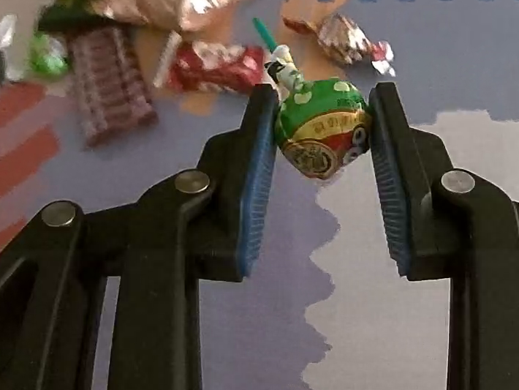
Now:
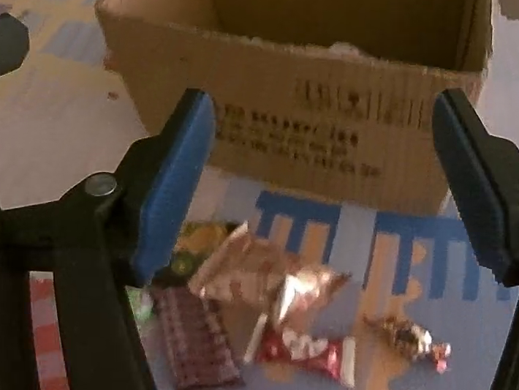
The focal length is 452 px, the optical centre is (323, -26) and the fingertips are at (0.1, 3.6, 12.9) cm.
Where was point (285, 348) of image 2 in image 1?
[197, 59]
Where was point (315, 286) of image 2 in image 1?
out of view
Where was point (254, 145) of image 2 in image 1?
out of view
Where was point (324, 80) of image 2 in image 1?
out of view
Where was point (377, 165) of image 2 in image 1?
out of view
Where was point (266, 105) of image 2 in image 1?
out of view
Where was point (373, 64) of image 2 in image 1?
out of view
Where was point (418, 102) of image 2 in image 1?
out of view
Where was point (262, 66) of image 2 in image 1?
out of view
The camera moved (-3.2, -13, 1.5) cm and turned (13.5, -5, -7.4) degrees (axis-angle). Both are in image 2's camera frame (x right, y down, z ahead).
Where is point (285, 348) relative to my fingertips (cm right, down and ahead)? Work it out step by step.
Same point in image 1: (197, 59)
Lens distortion: too large to triangulate
Depth by eye ≈ 19.4 cm
Right of the camera ≈ -2.2 cm
Down from the camera ≈ 21.6 cm
From the fingertips = (right, down, depth) - fingertips = (-2.2, 21.6, 19.4) - (0.1, 3.6, 12.9) = (-2.3, 18.0, 6.5) cm
Between the fingers? no
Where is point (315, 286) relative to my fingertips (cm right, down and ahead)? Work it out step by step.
Same point in image 1: out of view, so can't triangulate
Depth by eye ≈ 22.3 cm
Right of the camera ≈ -0.5 cm
Down from the camera ≈ 18.6 cm
From the fingertips = (right, down, depth) - fingertips = (-0.5, 18.6, 22.3) - (0.1, 3.6, 12.9) = (-0.6, 15.0, 9.4) cm
Between the fingers? no
